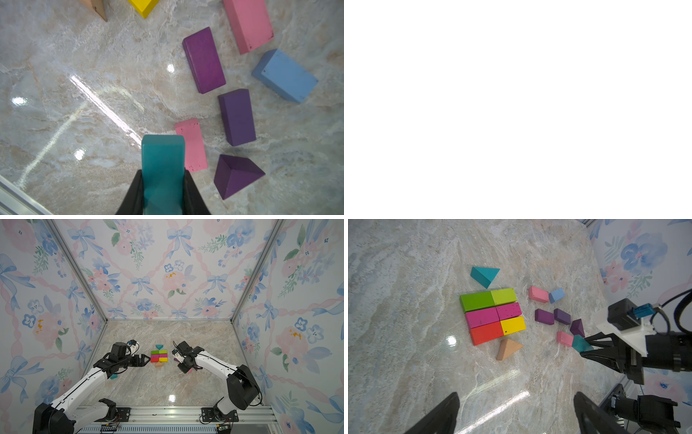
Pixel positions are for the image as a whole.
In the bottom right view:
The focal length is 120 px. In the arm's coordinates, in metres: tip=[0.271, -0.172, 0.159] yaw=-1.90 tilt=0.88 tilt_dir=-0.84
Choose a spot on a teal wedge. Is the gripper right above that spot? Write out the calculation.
Teal wedge: pixel (484, 275)
Going straight down, the gripper lands at: (475, 377)
Error right in the picture ≈ -0.005 m, after correcting for the viewing angle (in raw pixels, the point is right of the landing spot)
Error up in the picture ≈ 0.178 m
Picture right, in the arm's axes = (cos(yaw), sin(yaw)) = (cos(-1.90), sin(-1.90)) = (-0.323, -0.946)
Picture up, in the arm's axes = (-sin(yaw), cos(yaw)) = (0.946, -0.323)
Move = error right × picture right + error up × picture up = -0.005 × (-0.323, -0.946) + 0.178 × (0.946, -0.323) = (0.170, -0.053) m
New position = tip + move = (0.271, -0.172) + (0.170, -0.053) = (0.441, -0.225) m
Length of the move = √(0.170² + (-0.053)²) = 0.178 m
Lined up (within 0.02 m)? 0.178 ≥ 0.02, so no
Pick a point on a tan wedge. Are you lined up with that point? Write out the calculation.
Tan wedge: pixel (507, 349)
Going straight down, the gripper lands at: (475, 377)
Error right in the picture ≈ 0.049 m
Error up in the picture ≈ 0.047 m
Picture right, in the arm's axes = (cos(yaw), sin(yaw)) = (cos(-1.90), sin(-1.90)) = (-0.323, -0.946)
Picture up, in the arm's axes = (-sin(yaw), cos(yaw)) = (0.946, -0.323)
Move = error right × picture right + error up × picture up = 0.049 × (-0.323, -0.946) + 0.047 × (0.946, -0.323) = (0.029, -0.062) m
New position = tip + move = (0.271, -0.172) + (0.029, -0.062) = (0.300, -0.234) m
Length of the move = √(0.029² + (-0.062)²) = 0.068 m
Lined up (within 0.02 m)? 0.068 ≥ 0.02, so no
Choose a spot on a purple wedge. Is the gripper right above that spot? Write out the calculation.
Purple wedge: pixel (577, 328)
Going straight down, the gripper lands at: (475, 377)
Error right in the picture ≈ 0.288 m
Error up in the picture ≈ 0.120 m
Picture right, in the arm's axes = (cos(yaw), sin(yaw)) = (cos(-1.90), sin(-1.90)) = (-0.323, -0.946)
Picture up, in the arm's axes = (-sin(yaw), cos(yaw)) = (0.946, -0.323)
Move = error right × picture right + error up × picture up = 0.288 × (-0.323, -0.946) + 0.120 × (0.946, -0.323) = (0.020, -0.311) m
New position = tip + move = (0.271, -0.172) + (0.020, -0.311) = (0.291, -0.483) m
Length of the move = √(0.020² + (-0.311)²) = 0.312 m
Lined up (within 0.02 m)? 0.312 ≥ 0.02, so no
